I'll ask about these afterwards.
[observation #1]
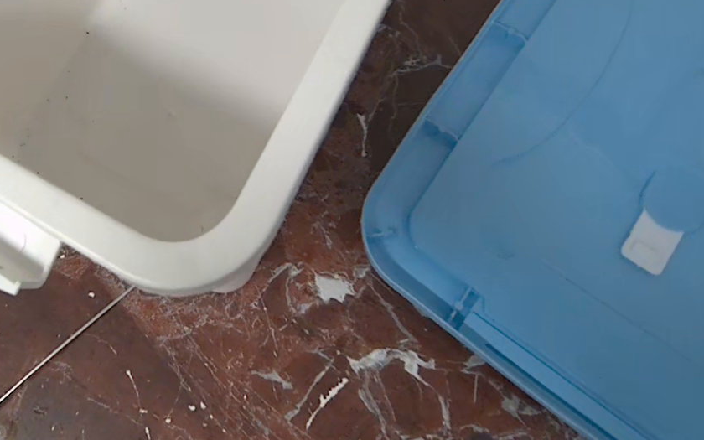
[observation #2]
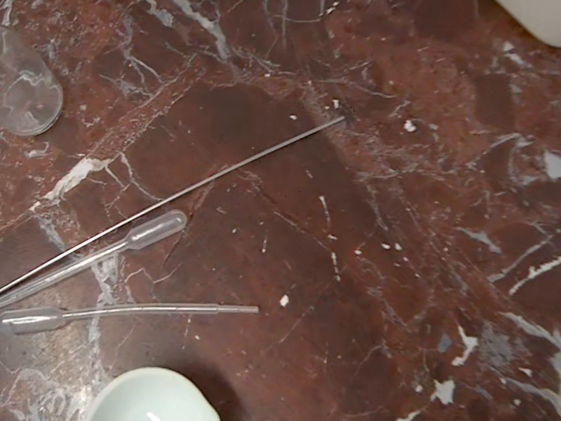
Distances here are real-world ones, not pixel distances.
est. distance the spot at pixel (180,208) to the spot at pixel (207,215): 1.6 cm
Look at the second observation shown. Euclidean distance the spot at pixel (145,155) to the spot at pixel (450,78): 18.2 cm
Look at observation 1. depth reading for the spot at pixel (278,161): 17.9 cm
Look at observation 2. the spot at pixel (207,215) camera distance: 28.0 cm
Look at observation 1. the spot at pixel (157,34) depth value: 37.2 cm
